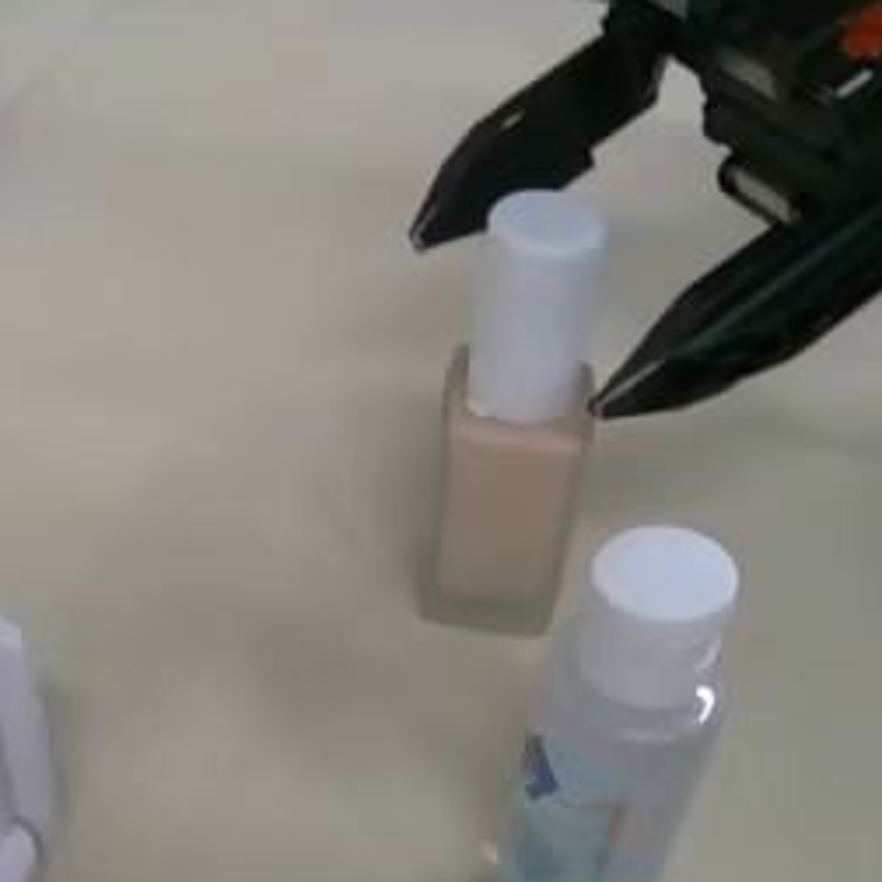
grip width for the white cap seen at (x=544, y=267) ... 24mm
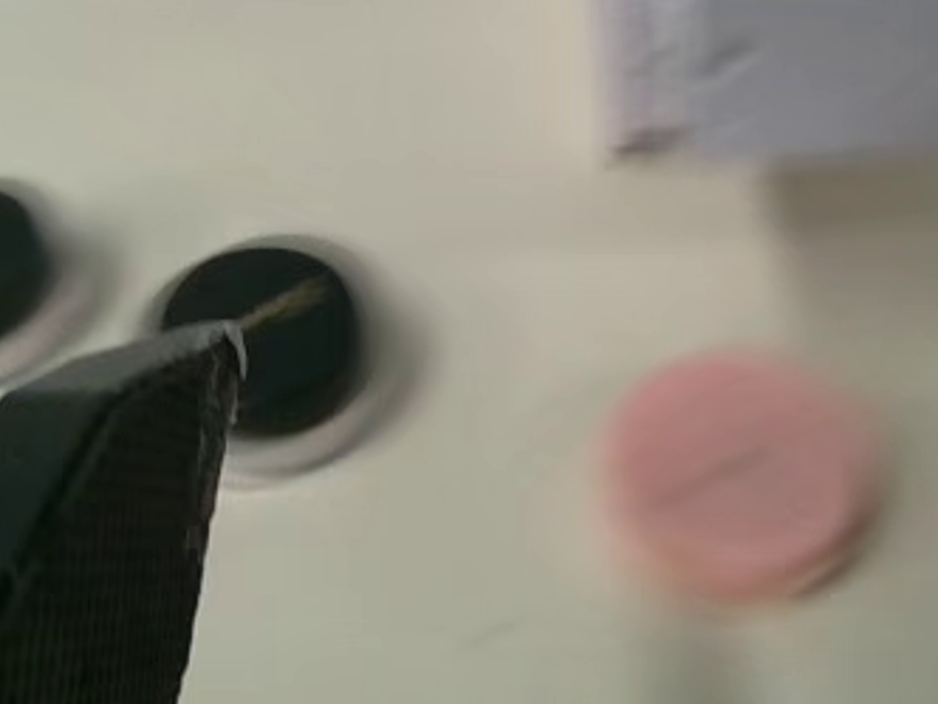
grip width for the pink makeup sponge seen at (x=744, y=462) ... 56mm
